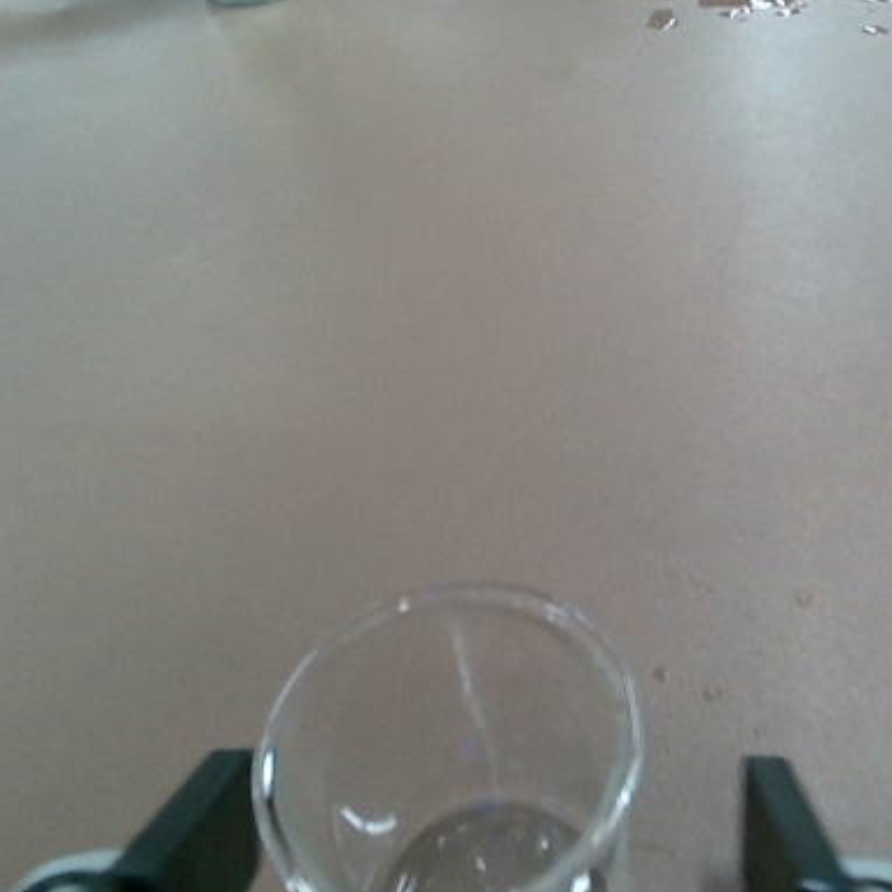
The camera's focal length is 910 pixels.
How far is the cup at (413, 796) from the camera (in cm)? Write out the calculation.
Actual size ≈ 6.4 cm
Opposite edges: (255, 796), (633, 796)
Apparent size = 633 - 255 = 378 px
Distance = focal length × actual size / apparent size = 910 × 6.4 / 378 = 15.4 cm
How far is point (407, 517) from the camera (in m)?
0.22
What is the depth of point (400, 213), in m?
0.34
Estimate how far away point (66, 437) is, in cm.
25.1
